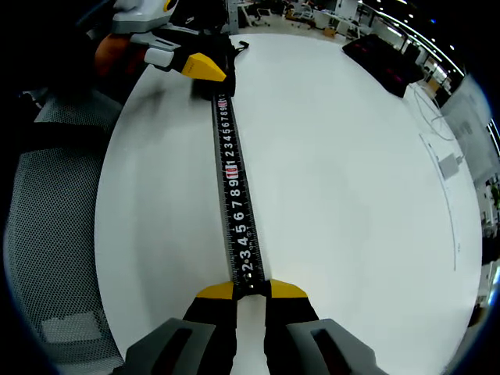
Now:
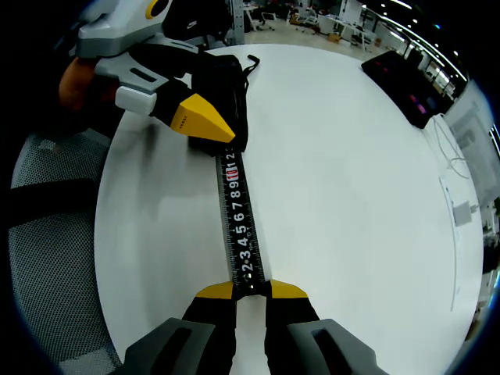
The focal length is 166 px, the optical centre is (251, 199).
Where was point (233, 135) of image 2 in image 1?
[224, 76]
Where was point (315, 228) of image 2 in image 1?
[289, 141]
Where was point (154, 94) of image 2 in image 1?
[172, 52]
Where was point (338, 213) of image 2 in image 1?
[310, 133]
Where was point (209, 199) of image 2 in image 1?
[204, 126]
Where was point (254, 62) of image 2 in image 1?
[243, 46]
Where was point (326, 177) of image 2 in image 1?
[297, 111]
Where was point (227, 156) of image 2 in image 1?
[219, 96]
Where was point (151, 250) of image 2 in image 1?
[150, 168]
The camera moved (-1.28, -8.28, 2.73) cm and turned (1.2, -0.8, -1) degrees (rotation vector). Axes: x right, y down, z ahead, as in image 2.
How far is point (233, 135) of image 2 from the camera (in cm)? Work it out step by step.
Match in image 1: (224, 76)
Lens distortion: too large to triangulate
Depth ≈ 12.3 cm
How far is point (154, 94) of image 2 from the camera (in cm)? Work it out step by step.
Match in image 1: (172, 52)
Lens distortion: too large to triangulate
Depth ≈ 8.7 cm
